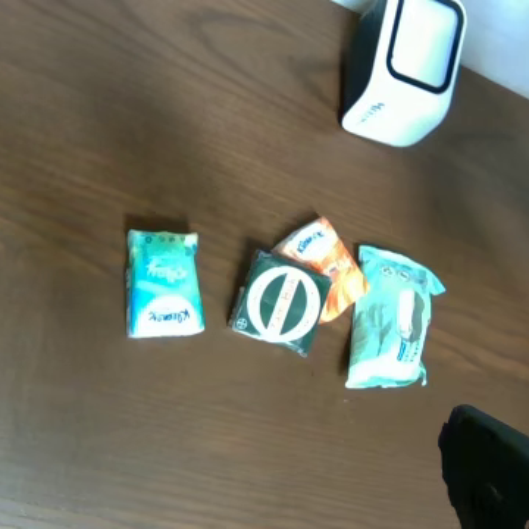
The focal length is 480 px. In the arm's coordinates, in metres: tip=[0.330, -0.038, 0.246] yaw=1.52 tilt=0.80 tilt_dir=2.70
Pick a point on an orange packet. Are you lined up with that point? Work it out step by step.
Orange packet: at (312, 247)
Spot straight below the gripper: (67, 406)
Error right in the image ≈ 0.180 m
Error up in the image ≈ 0.125 m
Image right, in the arm's axes = (cos(yaw), sin(yaw)) = (cos(1.52), sin(1.52)) = (0.051, 0.999)
Image up, in the arm's axes = (-sin(yaw), cos(yaw)) = (-0.999, 0.051)
Move = error right × image right + error up × image up = 0.180 × (0.051, 0.999) + 0.125 × (-0.999, 0.051) = (-0.116, 0.186) m
Target = tip + move = (0.330, -0.038) + (-0.116, 0.186) = (0.214, 0.148) m
Distance to move = √((-0.116)² + 0.186²) = 0.219 m
Lined up (within 0.02 m)? 0.219 ≥ 0.02, so no
